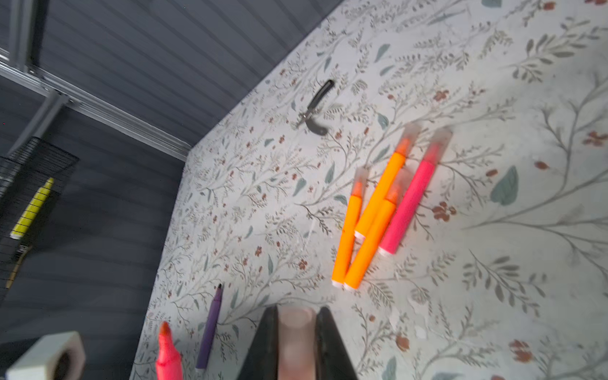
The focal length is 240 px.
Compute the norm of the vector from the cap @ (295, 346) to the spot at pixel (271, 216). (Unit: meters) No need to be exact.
0.34 m

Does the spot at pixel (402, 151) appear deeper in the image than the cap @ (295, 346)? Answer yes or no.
yes

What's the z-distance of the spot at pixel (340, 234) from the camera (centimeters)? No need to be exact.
30 cm

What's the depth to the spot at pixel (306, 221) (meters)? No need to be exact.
0.35 m

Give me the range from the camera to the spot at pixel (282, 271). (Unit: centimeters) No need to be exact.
35 cm

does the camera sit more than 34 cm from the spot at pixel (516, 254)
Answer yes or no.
no

